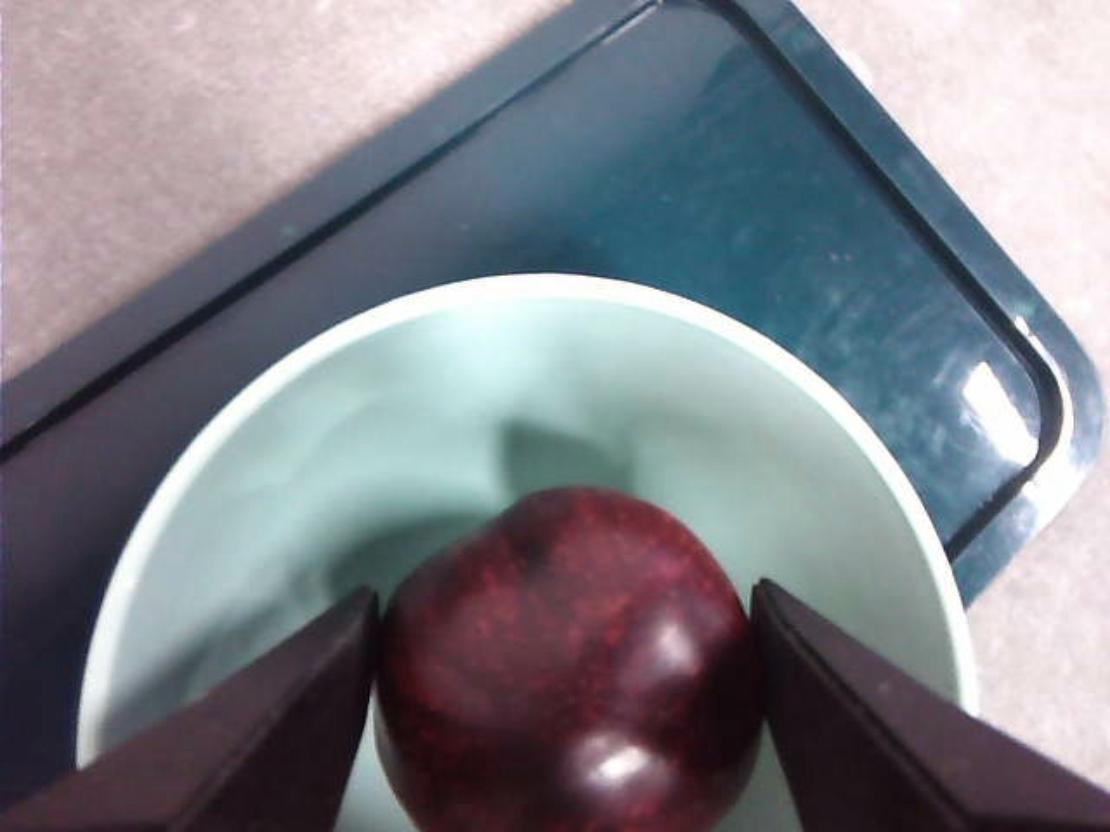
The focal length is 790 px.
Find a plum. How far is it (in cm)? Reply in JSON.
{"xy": [571, 669], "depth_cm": 9.5}
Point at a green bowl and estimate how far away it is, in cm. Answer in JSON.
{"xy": [261, 451], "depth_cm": 11.4}
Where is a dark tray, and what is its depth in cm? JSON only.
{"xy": [779, 191], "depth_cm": 19.0}
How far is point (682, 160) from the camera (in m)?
0.187
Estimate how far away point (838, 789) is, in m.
0.091
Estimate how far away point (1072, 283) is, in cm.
20.5
